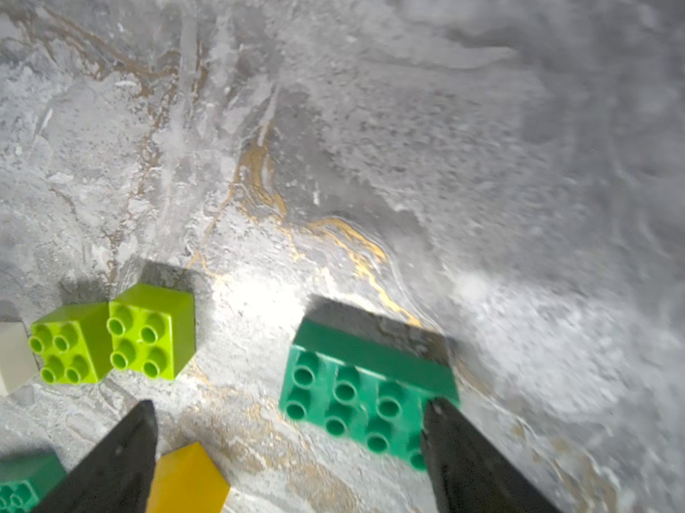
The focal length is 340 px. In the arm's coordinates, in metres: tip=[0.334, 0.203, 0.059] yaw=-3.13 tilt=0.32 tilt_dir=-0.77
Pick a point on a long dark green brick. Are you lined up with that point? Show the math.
Long dark green brick: pixel (361, 392)
Spot straight below the gripper: (321, 338)
Gap right in the picture ~ 0.016 m
Gap up in the picture ~ -0.015 m
Picture right, in the arm's axes = (cos(yaw), sin(yaw)) = (cos(-3.13), sin(-3.13)) = (-1.000, -0.012)
Picture up, in the arm's axes = (-sin(yaw), cos(yaw)) = (0.012, -1.000)
Move = gap right * picture right + gap up * picture up = 0.016 * (-1.000, -0.012) + (-0.015) * (0.012, -1.000) = (-0.016, 0.015) m
Target = tip + move = (0.334, 0.203) + (-0.016, 0.015) = (0.318, 0.218) m
Distance to move = sqrt((-0.016)**2 + 0.015**2) = 0.022 m
Lined up (within 0.02 m)? 0.022 >= 0.02, so no
